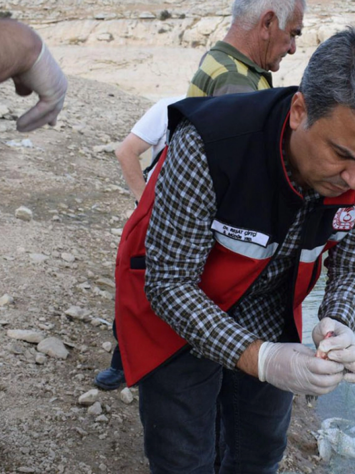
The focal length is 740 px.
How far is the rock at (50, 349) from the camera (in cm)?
338.3
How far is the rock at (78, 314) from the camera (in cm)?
385.2
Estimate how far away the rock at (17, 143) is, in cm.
734.8
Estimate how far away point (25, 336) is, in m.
3.391
